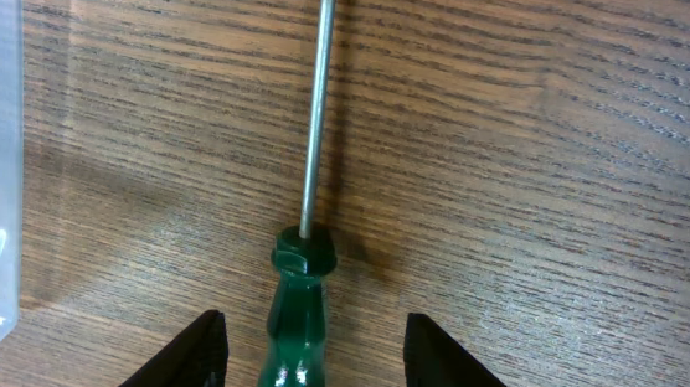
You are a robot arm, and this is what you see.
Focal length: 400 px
- Determine how far the end effector tips are from the green-handled screwdriver at (299,321).
- 0.6 centimetres
